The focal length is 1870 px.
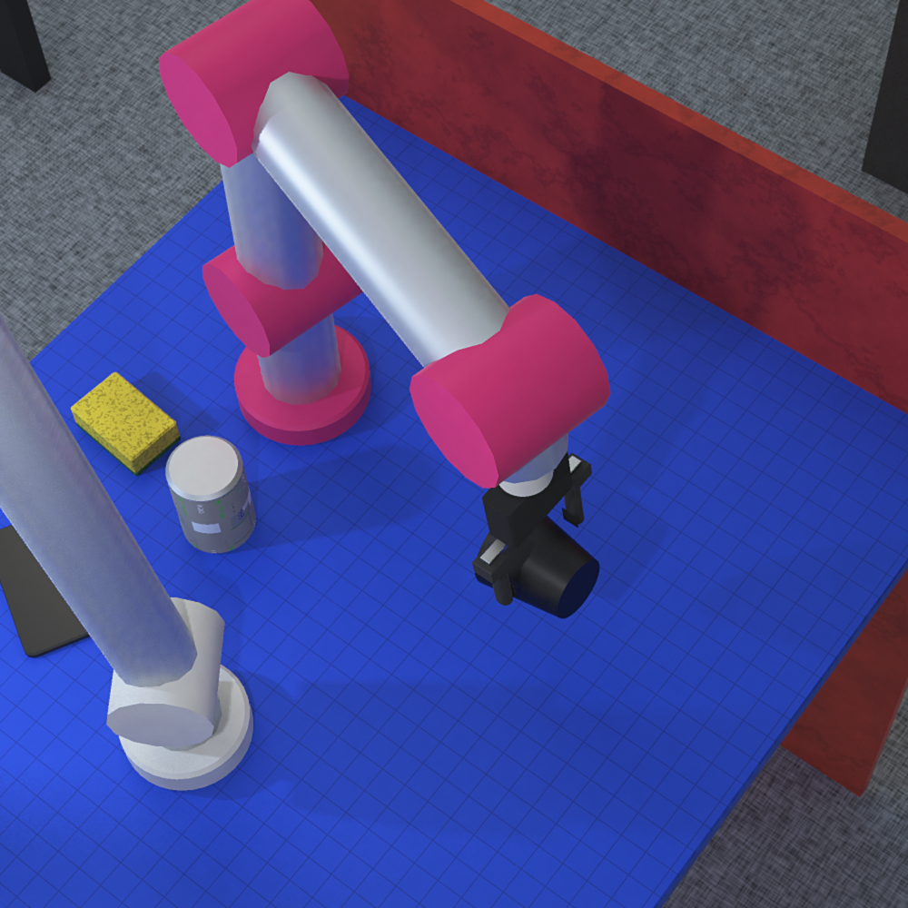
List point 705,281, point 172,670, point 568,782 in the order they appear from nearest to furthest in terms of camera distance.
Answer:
point 172,670
point 568,782
point 705,281

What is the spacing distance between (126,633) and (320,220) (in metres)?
0.368

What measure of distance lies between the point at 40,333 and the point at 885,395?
1.668m

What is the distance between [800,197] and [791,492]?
298 millimetres

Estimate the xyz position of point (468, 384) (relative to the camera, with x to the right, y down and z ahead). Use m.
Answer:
(0.011, -0.052, 1.406)

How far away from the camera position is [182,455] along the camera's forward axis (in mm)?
1791

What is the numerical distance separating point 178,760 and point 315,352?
42.0cm

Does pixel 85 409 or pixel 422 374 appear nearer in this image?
pixel 422 374

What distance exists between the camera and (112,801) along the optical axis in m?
1.723

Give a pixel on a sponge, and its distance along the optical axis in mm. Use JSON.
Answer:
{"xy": [125, 423], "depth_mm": 1905}

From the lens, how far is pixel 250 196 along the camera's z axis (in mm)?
1622

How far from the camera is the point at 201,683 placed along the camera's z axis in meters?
1.614

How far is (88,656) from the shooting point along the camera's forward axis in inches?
70.97

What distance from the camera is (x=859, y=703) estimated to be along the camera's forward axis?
2441mm

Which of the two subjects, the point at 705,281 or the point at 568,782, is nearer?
the point at 568,782

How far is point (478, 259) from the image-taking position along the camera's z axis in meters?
2.043

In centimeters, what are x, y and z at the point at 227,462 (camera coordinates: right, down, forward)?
(-21.6, 0.8, 178.4)

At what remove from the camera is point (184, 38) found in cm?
348.0
